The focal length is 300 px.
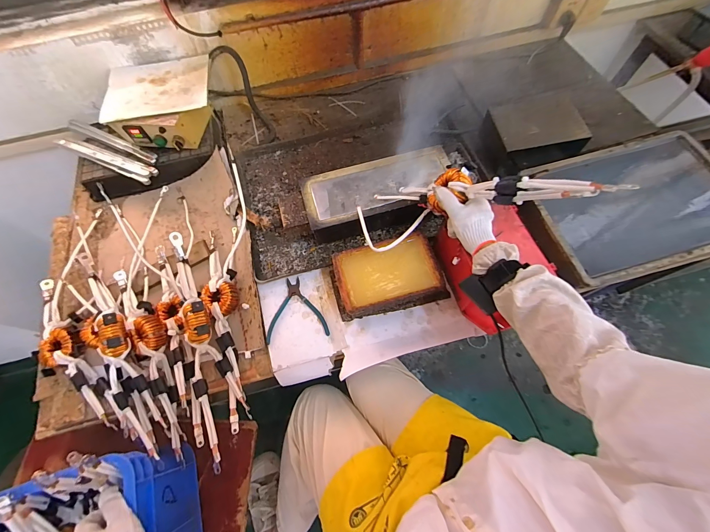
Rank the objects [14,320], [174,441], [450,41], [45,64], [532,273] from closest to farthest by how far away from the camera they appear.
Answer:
[532,273]
[174,441]
[45,64]
[450,41]
[14,320]

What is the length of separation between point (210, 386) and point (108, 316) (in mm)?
230

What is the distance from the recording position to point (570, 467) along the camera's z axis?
0.934 feet

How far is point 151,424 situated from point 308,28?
1.031 m

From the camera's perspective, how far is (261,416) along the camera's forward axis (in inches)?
53.27

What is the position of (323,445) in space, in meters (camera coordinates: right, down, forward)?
(-0.062, 0.356, 0.594)

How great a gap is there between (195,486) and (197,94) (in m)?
0.887

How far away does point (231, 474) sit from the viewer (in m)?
0.638

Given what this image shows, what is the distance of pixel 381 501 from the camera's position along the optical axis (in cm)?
48.2

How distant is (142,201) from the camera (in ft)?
2.626

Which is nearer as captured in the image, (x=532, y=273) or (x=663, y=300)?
(x=532, y=273)

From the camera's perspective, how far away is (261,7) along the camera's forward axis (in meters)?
0.747

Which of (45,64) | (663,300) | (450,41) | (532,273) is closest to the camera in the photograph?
(532,273)

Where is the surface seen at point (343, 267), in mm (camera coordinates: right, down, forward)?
(-23, 4, 606)

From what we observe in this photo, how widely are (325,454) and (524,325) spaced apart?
0.438 metres

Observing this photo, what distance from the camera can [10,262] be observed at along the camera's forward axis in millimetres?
1166

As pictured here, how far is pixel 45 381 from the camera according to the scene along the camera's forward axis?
2.059 ft

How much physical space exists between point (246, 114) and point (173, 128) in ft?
0.789

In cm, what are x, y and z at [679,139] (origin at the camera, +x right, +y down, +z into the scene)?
(79.9, -31.1, 73.7)

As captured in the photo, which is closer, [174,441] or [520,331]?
[520,331]

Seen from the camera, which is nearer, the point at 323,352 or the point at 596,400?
the point at 596,400

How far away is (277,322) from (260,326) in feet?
0.117

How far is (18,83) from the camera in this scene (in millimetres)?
769
